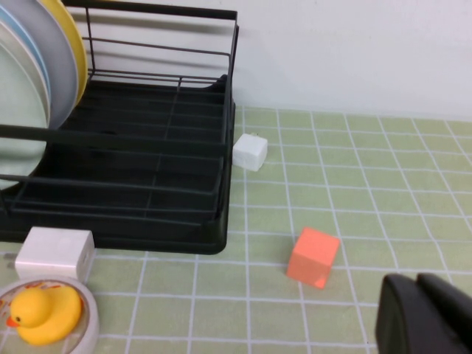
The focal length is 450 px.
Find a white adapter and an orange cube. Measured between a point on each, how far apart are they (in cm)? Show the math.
White adapter: pixel (55, 253), depth ≈ 40.6 cm
Orange cube: pixel (313, 257), depth ≈ 41.6 cm
Gap in the image plane ≈ 23.5 cm
Depth gap = 41.6 - 40.6 = 1.0 cm
Distance = √(gap in the image plane² + depth gap²) = √(23.5² + 1.0²) = 23.5 cm
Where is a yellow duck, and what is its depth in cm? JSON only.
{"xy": [44, 313], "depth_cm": 35.4}
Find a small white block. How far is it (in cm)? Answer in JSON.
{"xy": [250, 151], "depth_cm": 54.9}
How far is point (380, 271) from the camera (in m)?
0.460
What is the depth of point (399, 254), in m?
0.480
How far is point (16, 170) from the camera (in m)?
0.465
